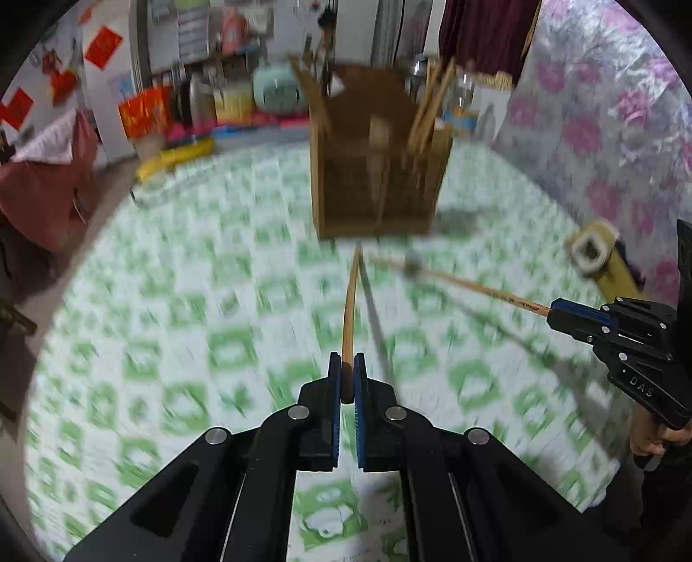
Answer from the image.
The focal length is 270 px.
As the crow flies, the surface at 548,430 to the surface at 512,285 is 176 millimeters.
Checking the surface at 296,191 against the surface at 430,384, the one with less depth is the surface at 430,384.
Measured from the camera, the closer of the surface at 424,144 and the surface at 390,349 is the surface at 390,349.
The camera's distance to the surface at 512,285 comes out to 277 millimeters.
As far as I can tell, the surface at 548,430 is 161 millimeters from the camera.
